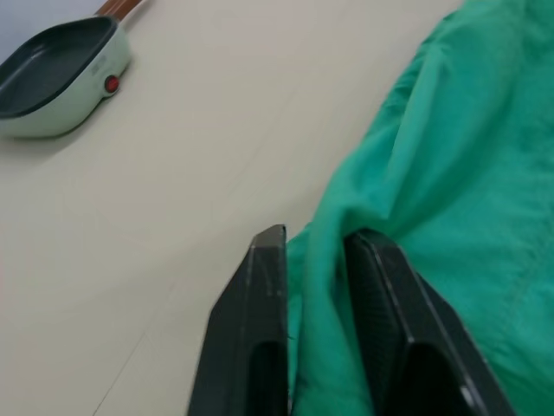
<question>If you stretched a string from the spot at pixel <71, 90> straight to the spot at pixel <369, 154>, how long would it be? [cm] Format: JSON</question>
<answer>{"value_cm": 37.4}</answer>
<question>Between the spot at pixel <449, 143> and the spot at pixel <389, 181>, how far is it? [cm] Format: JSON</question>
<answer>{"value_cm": 2.9}</answer>
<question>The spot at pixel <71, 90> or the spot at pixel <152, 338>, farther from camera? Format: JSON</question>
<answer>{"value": "spot at pixel <71, 90>"}</answer>
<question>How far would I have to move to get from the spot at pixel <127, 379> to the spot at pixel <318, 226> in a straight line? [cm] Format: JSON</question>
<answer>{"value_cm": 17.5}</answer>
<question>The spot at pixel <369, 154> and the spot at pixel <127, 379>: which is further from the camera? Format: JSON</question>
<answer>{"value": "spot at pixel <127, 379>"}</answer>
